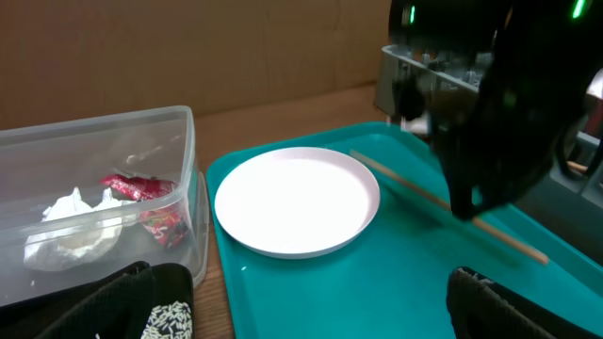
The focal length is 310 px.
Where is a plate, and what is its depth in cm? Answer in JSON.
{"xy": [296, 205], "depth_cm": 35.6}
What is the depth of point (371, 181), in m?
0.36
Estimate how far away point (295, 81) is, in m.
0.62
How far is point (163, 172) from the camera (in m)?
0.39
